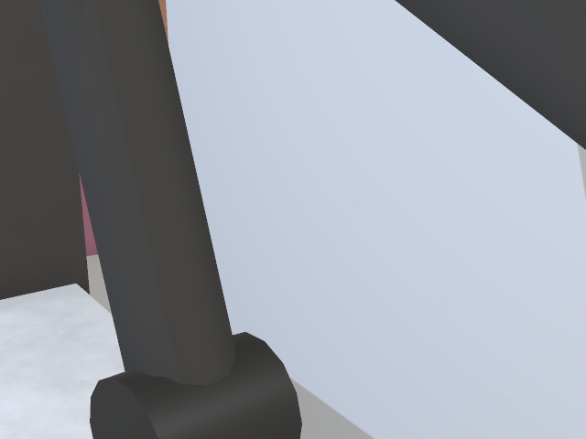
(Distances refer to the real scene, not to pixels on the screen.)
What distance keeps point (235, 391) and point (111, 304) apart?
67mm

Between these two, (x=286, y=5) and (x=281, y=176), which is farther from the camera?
(x=281, y=176)

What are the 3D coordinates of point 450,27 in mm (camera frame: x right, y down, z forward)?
(39, -47, 262)

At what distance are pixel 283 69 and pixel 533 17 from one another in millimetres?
571

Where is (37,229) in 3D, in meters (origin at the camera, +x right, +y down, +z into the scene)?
(-0.223, 0.008, 0.927)

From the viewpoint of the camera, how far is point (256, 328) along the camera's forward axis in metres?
0.918

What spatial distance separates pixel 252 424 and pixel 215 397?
0.021m

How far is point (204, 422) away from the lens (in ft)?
1.468

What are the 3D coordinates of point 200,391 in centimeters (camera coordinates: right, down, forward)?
(-4.0, 7.4, 45.3)

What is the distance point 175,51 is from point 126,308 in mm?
538

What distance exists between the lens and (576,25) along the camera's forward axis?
0.749ft

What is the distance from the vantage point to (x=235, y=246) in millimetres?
924

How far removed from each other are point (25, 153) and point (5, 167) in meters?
0.021

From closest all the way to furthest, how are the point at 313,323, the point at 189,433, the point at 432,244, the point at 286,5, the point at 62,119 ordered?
the point at 189,433
the point at 432,244
the point at 286,5
the point at 313,323
the point at 62,119

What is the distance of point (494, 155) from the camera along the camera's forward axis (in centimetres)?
61.1

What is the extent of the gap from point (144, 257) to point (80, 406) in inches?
12.58

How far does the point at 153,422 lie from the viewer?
436 mm

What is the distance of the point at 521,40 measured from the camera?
24.0cm

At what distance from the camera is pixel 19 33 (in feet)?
2.872

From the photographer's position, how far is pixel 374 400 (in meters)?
0.772

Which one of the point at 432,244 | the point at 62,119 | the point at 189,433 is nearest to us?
the point at 189,433

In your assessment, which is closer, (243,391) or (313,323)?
(243,391)

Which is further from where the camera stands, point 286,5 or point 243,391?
point 286,5
